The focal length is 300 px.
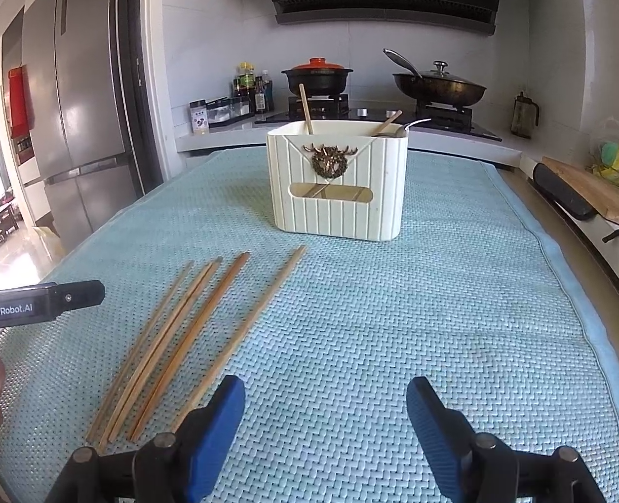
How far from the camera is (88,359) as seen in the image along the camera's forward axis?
22.1 cm

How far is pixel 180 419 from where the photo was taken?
0.560 ft

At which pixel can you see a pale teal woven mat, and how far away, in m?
(404, 342), 0.224 m

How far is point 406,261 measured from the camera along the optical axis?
0.315 metres

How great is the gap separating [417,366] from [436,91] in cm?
88.5

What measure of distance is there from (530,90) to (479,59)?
249mm

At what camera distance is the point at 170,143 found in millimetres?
875

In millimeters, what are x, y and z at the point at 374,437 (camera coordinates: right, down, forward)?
(40, 114, 159)

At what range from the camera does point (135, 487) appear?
1.79 inches

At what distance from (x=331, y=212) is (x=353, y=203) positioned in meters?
0.029

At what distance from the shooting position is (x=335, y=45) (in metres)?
1.106

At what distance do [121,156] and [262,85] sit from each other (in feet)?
2.147

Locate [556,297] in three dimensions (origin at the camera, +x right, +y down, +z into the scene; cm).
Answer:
(27.3, 3.9, 25.2)

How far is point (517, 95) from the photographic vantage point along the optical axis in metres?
0.959

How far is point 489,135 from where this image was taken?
745mm

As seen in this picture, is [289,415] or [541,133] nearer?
[289,415]

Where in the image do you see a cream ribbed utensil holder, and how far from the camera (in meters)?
(337, 189), 0.336 meters

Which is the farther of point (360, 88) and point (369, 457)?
point (360, 88)

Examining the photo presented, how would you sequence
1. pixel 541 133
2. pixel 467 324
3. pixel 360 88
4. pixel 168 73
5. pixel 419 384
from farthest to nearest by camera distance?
pixel 360 88 > pixel 541 133 > pixel 168 73 > pixel 467 324 > pixel 419 384
